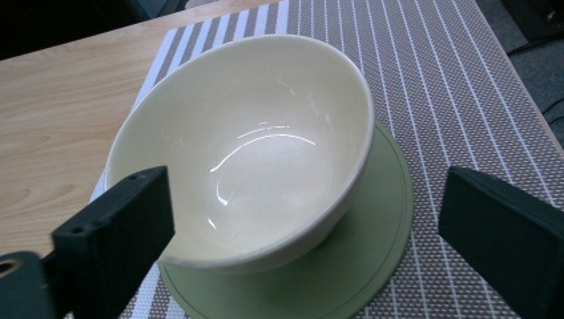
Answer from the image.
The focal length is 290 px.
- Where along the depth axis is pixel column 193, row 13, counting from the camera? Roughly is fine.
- Around 14 inches.
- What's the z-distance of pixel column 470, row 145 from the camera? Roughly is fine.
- Around 6 inches.
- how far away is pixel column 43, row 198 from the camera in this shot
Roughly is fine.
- Around 10 inches.
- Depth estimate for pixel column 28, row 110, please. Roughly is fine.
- Around 13 inches.
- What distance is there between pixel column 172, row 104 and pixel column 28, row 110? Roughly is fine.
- Around 11 inches.
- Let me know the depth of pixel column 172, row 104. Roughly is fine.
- Around 6 inches.
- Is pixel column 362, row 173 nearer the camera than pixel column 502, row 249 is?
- No.
